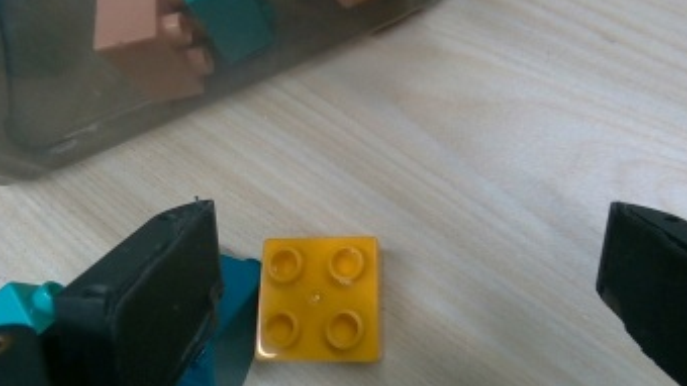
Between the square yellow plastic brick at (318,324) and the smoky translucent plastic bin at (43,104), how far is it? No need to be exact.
I'd say 0.14 m.

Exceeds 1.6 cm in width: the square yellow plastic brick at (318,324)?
yes

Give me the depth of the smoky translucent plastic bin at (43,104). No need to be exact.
The depth is 0.17 m.

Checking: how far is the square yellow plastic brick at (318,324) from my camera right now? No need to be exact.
Around 0.11 m.

